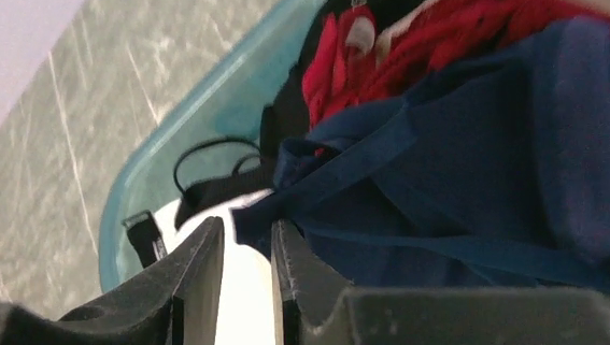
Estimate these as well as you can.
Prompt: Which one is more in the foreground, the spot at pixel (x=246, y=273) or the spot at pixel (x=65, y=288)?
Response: The spot at pixel (x=246, y=273) is the nearer one.

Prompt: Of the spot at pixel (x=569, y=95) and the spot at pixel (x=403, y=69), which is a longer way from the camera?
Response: The spot at pixel (x=403, y=69), it's more distant.

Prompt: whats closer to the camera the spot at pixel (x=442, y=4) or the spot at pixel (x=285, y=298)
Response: The spot at pixel (x=285, y=298) is closer to the camera.

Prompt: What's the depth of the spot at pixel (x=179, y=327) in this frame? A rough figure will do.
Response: Looks like 0.08 meters.

